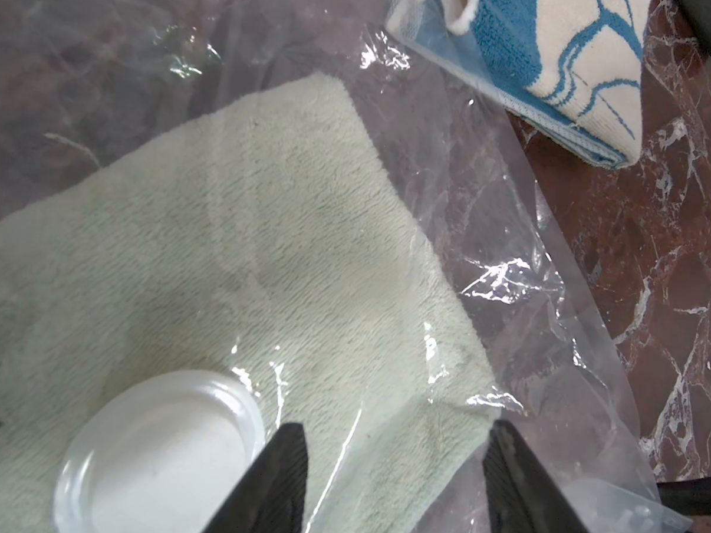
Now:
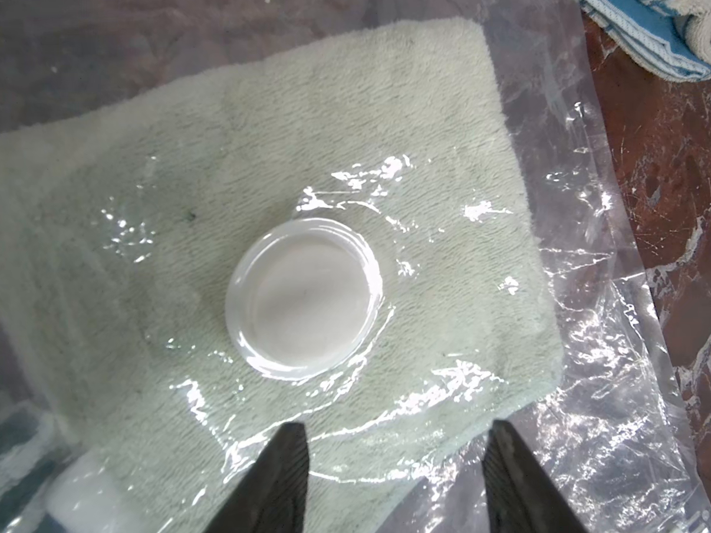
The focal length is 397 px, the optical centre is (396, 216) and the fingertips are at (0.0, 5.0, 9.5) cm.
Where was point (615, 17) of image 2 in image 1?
[525, 111]
